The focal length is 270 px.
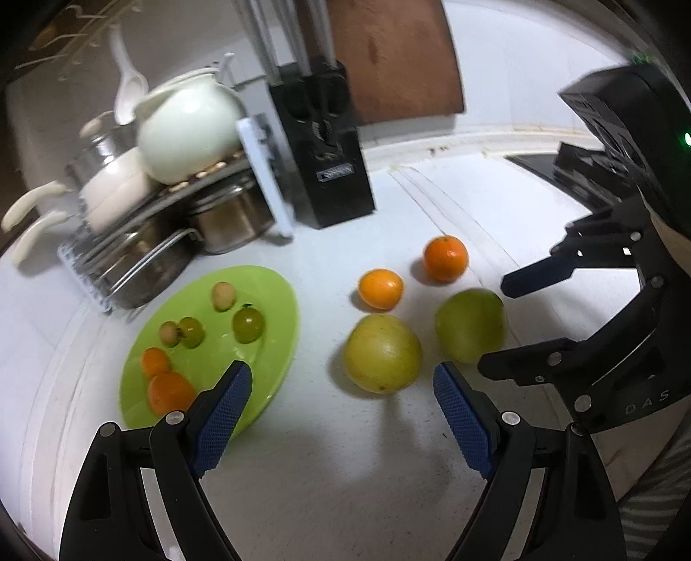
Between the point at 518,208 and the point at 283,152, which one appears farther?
the point at 283,152

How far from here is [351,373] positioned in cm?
15.0

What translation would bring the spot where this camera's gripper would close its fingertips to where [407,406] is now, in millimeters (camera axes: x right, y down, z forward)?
(42, 38, 26)

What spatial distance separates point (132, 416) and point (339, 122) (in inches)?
14.67

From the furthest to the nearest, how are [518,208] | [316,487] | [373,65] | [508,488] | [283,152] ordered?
[283,152] > [373,65] > [518,208] > [316,487] > [508,488]

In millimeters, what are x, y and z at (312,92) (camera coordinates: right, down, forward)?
(-31, -207, 216)

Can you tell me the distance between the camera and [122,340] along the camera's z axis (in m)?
0.289

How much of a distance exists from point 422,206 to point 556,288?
8.05 inches

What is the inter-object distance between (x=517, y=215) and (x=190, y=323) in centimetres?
39.2

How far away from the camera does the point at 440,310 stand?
159 millimetres

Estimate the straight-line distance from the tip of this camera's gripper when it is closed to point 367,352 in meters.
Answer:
0.019

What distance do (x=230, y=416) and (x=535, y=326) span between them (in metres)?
0.210

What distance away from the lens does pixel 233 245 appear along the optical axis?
14.40 inches

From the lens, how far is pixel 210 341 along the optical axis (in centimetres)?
23.6

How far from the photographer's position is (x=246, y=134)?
228 mm

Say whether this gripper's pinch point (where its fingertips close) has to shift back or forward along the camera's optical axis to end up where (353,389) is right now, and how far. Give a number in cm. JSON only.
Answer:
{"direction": "forward", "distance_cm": 4.4}

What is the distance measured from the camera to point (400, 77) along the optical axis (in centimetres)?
33.8

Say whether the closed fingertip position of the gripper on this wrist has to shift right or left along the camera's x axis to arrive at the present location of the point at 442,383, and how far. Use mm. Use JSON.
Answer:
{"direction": "right", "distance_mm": 43}

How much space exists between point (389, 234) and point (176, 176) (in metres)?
0.268

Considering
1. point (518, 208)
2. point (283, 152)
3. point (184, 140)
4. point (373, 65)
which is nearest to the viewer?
point (184, 140)

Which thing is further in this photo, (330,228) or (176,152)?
(330,228)

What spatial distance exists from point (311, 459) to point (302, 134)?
0.314 metres

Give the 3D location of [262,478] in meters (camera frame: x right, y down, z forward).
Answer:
(-0.053, 0.122, 0.138)

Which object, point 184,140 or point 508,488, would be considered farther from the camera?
point 184,140

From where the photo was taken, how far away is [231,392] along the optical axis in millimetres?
91

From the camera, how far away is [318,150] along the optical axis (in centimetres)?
28.5

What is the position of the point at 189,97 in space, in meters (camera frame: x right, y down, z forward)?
(-0.169, -0.216, 0.198)
